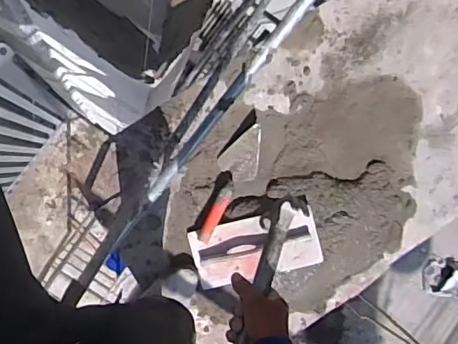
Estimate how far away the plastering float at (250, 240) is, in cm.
130.0
